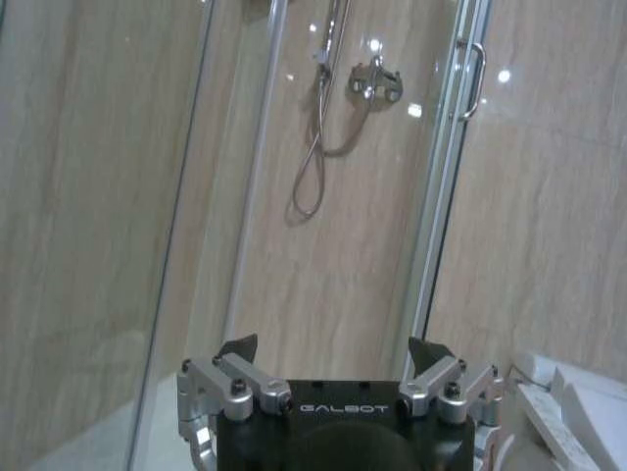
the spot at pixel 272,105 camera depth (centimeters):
131.0
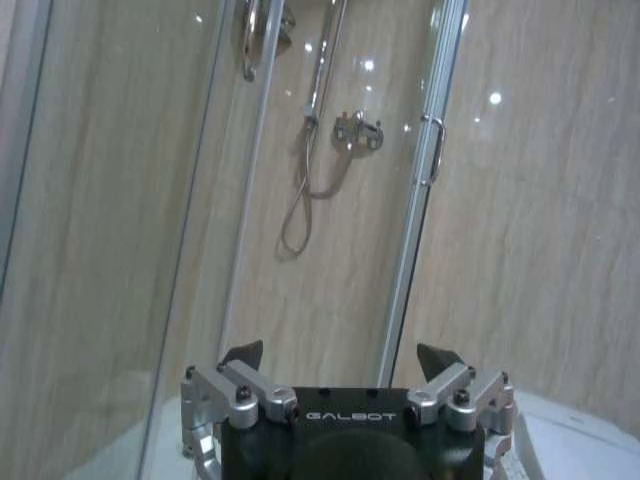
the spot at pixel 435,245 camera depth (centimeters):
138.1
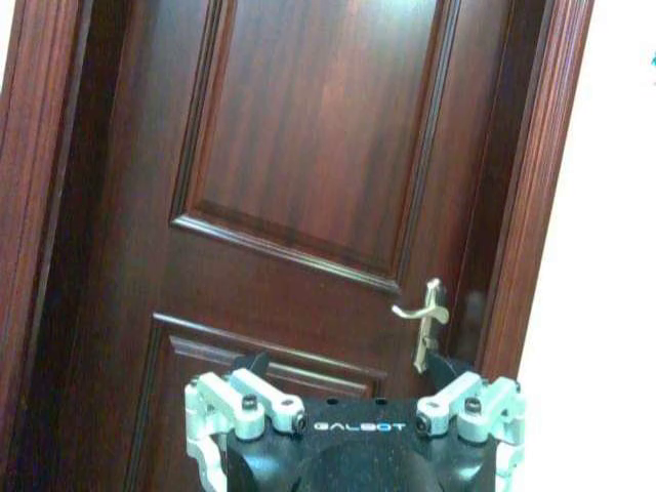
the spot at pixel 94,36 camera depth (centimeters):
51.1
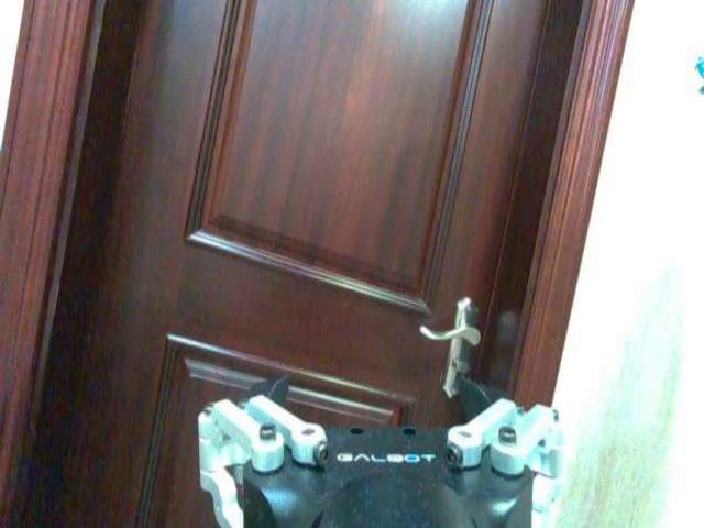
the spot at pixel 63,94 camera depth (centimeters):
48.8
